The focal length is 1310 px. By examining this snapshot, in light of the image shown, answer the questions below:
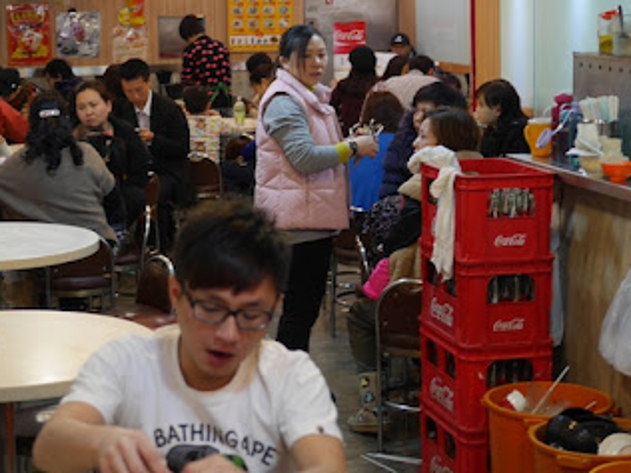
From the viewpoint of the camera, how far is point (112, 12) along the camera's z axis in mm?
14973

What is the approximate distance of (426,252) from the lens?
544 centimetres

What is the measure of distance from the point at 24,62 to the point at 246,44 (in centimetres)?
259

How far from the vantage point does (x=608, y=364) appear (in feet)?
17.2

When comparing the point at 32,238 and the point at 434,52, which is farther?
the point at 434,52

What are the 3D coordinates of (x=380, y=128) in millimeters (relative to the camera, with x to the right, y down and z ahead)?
(369, -617, 7539)

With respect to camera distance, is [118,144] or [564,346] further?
[118,144]

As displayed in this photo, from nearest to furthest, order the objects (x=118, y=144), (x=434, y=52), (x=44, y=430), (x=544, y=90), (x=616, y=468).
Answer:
1. (x=44, y=430)
2. (x=616, y=468)
3. (x=118, y=144)
4. (x=544, y=90)
5. (x=434, y=52)

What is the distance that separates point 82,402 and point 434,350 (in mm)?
3111

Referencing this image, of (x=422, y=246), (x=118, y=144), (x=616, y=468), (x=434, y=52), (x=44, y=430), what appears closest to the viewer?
(x=44, y=430)

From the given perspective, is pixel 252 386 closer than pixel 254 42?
Yes

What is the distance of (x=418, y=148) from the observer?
616 cm

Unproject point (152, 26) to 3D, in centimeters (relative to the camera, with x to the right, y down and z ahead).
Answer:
(-188, -243, 1506)

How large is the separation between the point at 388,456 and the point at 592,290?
120cm

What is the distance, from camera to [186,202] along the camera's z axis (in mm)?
9241

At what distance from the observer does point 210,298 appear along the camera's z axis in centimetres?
249

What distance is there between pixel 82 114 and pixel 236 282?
200 inches

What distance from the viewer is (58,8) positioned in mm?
14952

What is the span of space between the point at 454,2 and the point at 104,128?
696 centimetres

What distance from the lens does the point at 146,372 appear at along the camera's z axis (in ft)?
8.62

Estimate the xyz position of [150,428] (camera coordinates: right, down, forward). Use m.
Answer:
(-0.33, 0.38, 2.61)

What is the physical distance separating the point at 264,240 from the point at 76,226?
395 cm

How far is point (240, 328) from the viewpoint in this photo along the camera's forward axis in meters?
2.48
